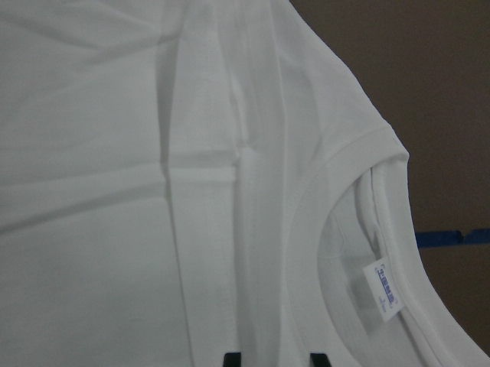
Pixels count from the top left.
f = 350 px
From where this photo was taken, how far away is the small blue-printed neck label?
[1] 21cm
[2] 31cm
[1] 21cm
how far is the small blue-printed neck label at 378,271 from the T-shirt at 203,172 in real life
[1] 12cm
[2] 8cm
[1] 12cm
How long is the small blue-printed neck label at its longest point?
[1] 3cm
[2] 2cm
[1] 3cm
